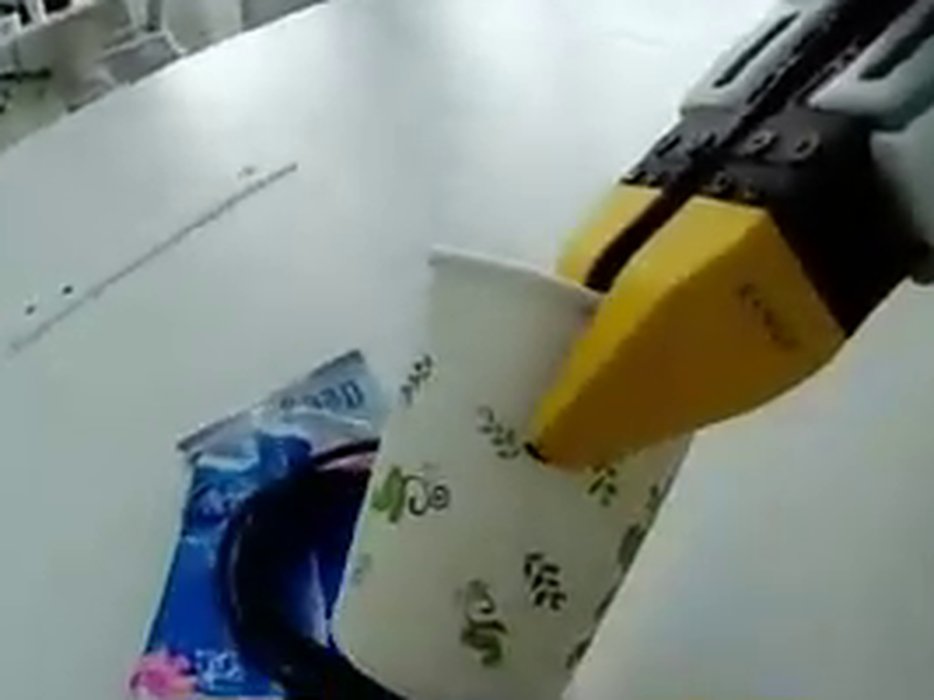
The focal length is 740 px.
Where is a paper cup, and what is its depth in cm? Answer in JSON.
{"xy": [491, 554], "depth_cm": 12.0}
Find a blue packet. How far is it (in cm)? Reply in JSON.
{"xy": [190, 666], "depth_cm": 22.6}
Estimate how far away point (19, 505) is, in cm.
32.9
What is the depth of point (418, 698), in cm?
12.7
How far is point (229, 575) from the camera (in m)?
0.228
